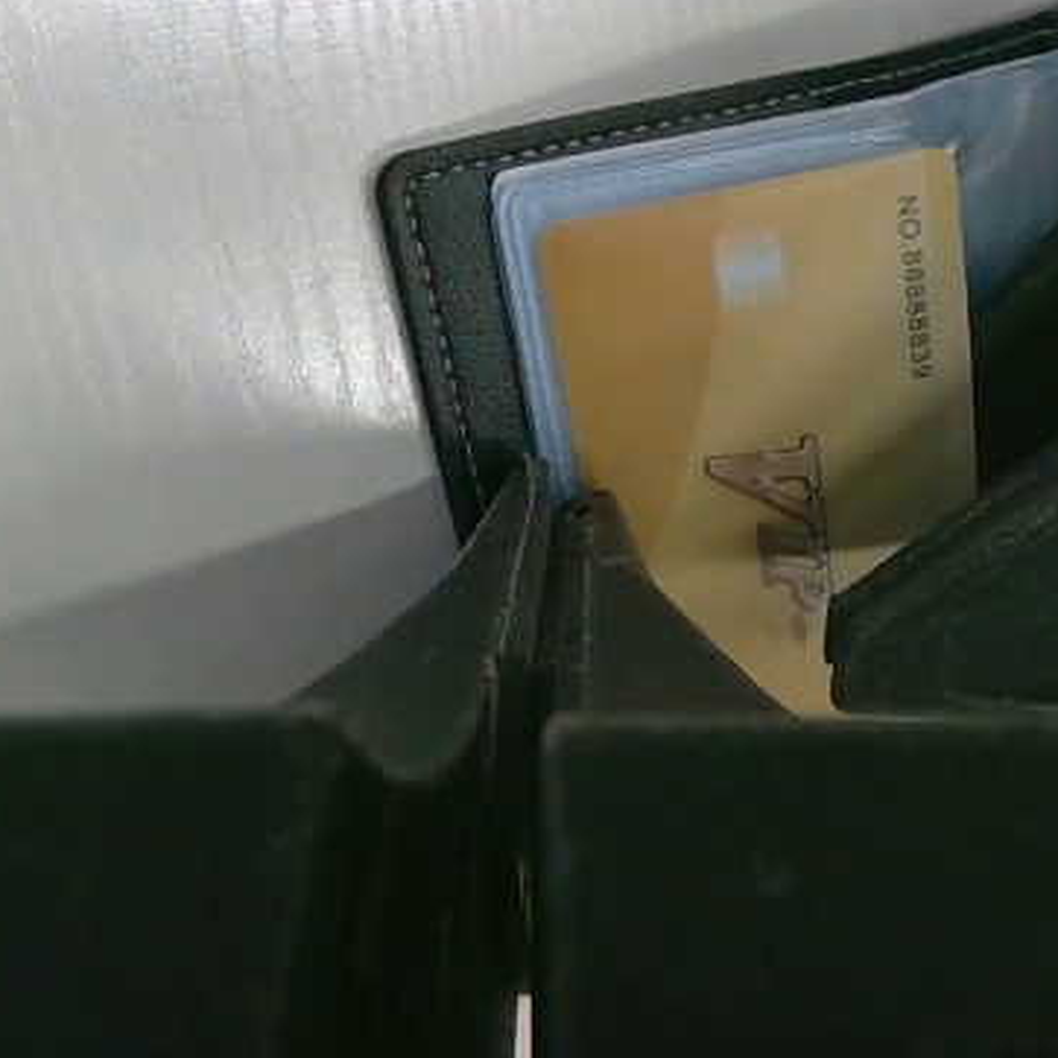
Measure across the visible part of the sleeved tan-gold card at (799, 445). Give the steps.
Real size ≈ 5.4 cm
Edges: (592, 487), (970, 411)
Apparent size = √((970 − 592)² + (487 − 411)²) = 386 px
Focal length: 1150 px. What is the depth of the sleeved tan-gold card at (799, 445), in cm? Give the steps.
Distance from the camera = focal length × real size ÷ apparent size = 1150 × 5.4 ÷ 386 = 16.1 cm
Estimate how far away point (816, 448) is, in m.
0.157
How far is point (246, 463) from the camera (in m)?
0.131
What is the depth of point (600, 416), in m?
0.148
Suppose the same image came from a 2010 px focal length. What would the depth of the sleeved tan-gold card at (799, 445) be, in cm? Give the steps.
Distance from the camera = focal length × real size ÷ apparent size = 2010 × 5.4 ÷ 386 = 28.1 cm
